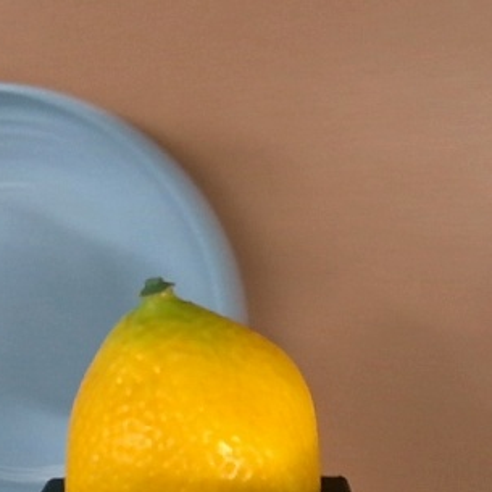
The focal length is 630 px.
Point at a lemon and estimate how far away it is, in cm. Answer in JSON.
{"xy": [194, 479], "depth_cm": 12.4}
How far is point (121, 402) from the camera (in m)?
0.132
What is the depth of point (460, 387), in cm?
27.9
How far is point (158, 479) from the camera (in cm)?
12.5
